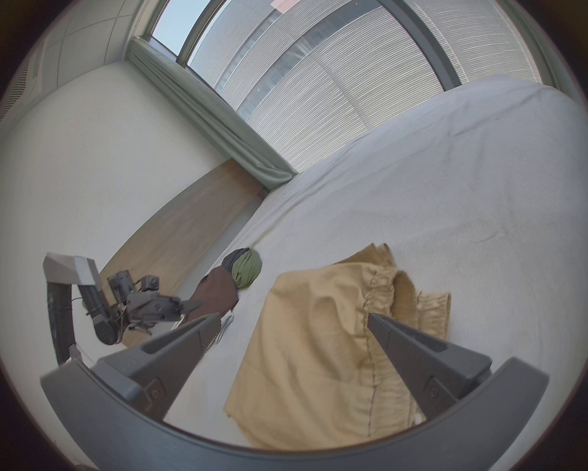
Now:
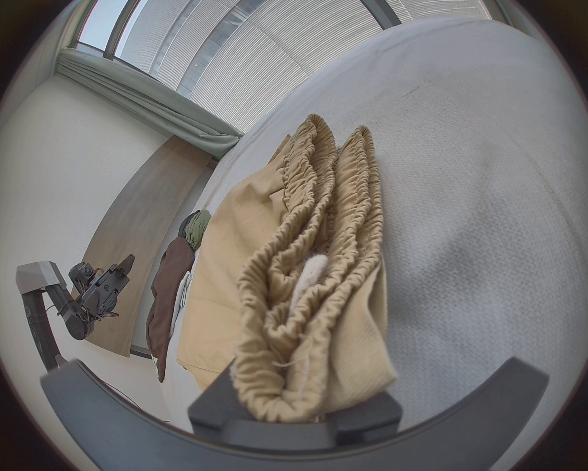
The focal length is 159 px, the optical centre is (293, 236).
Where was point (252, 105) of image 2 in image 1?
[310, 148]
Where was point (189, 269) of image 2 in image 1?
[231, 310]
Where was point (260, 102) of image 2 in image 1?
[318, 146]
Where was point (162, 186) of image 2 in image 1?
[212, 205]
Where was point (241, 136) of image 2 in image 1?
[294, 174]
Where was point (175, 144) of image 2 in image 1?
[231, 167]
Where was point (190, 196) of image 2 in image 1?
[235, 221]
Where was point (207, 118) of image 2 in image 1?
[266, 151]
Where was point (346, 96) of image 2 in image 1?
[425, 201]
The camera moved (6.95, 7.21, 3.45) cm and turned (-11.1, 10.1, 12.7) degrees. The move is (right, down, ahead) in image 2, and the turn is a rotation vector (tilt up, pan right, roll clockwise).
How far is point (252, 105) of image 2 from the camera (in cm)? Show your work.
Same point in image 1: (310, 148)
Lens distortion: too large to triangulate
Depth ~ 91.4 cm
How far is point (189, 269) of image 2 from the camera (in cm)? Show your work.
Same point in image 1: (231, 310)
Lens distortion: too large to triangulate
Depth ~ 36.5 cm
